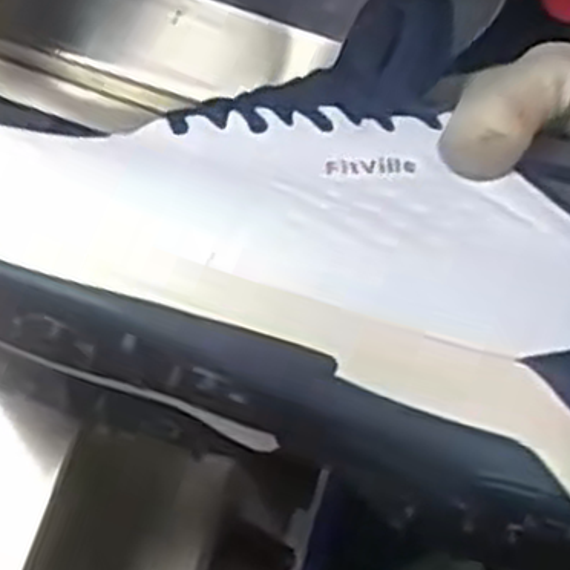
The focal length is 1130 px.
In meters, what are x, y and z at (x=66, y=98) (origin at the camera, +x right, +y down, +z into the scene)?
(-0.110, -0.094, 0.560)

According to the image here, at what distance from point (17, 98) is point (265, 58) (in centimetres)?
12.8

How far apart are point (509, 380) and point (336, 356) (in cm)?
5.1

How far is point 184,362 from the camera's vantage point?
316mm

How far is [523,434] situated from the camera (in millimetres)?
338

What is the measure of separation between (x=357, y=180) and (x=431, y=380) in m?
0.069

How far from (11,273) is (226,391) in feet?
0.224

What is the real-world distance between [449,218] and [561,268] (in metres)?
0.038

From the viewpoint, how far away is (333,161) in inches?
14.42

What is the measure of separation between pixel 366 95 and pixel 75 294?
0.138 meters

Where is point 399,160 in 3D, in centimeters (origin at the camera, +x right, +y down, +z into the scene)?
(3.7, -4.1, 37.2)

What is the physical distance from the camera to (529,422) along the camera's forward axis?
1.113 ft

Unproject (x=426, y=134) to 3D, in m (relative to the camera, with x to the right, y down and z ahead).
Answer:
(0.047, -0.050, 0.381)

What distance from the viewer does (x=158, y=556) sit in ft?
2.316

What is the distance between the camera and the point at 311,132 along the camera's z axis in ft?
1.220

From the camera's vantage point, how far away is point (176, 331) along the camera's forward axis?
12.21 inches

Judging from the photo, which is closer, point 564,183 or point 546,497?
point 546,497

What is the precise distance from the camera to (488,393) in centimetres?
33.9

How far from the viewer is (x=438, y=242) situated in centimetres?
35.3
